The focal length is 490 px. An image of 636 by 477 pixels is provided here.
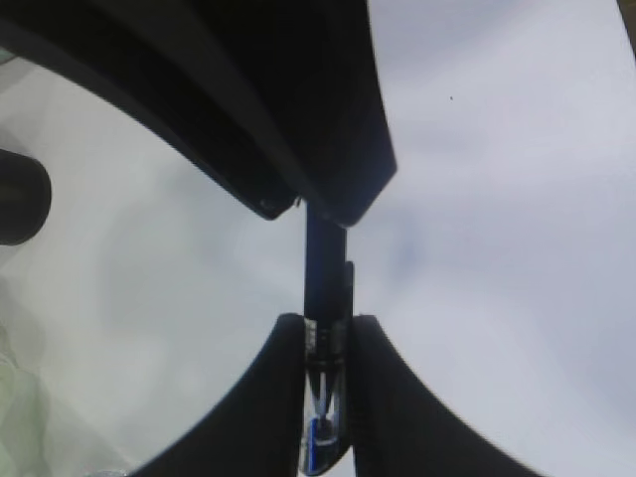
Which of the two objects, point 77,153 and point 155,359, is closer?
point 155,359

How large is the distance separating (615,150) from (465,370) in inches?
5.90

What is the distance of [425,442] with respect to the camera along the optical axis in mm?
69

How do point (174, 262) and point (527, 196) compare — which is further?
point (174, 262)

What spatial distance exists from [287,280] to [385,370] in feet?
0.802

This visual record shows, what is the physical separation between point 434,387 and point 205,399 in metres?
0.158

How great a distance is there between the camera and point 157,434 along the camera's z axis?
352mm

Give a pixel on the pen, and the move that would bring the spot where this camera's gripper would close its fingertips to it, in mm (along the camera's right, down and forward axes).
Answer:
(326, 288), offset (-1, -17, -14)

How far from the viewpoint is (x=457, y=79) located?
311 mm

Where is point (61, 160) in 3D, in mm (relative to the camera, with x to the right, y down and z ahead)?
(-220, -53, 421)

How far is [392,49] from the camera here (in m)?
0.329

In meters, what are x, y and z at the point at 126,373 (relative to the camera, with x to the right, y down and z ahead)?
(-0.143, 0.113, 0.368)

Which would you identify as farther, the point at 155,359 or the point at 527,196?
the point at 155,359

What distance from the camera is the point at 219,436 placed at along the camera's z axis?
0.071m

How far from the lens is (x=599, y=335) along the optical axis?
0.870 feet

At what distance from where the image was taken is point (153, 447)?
0.351 metres

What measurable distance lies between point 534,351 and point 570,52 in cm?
17.5

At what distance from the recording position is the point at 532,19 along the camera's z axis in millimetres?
301
